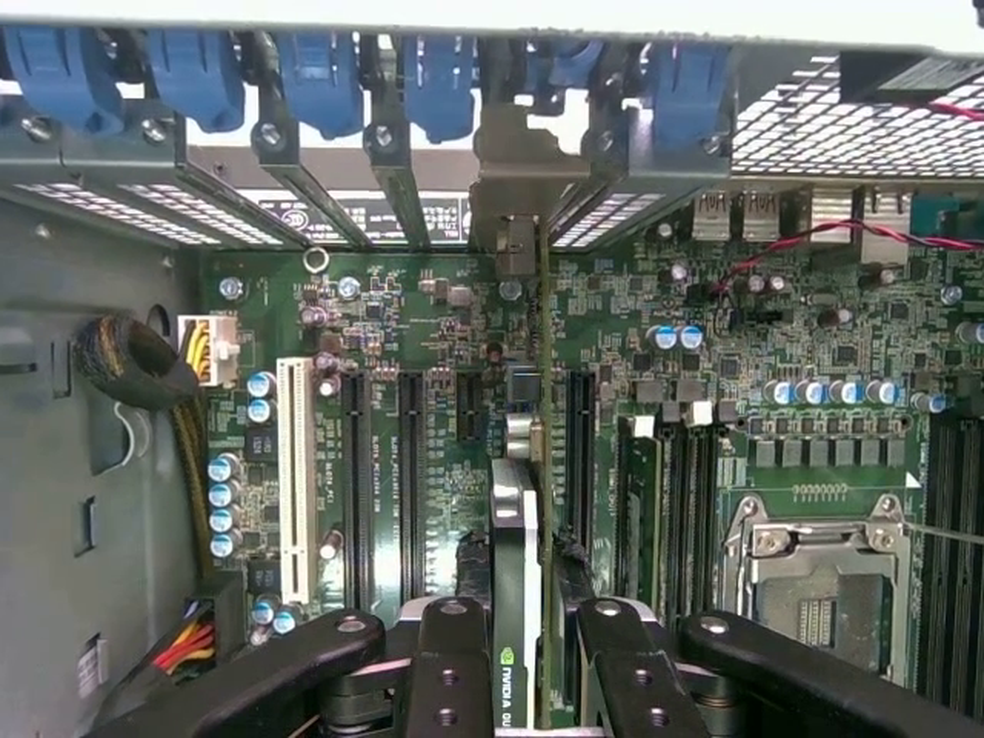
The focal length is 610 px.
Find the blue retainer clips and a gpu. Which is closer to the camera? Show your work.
Blue retainer clips: pixel (315, 69), depth ~ 9.4 cm
Gpu: pixel (515, 569), depth ~ 14.2 cm
Comparison: 9.4 < 14.2
Answer: blue retainer clips
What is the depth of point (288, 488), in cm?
21.2
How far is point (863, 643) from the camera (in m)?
0.237
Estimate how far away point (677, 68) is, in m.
0.097
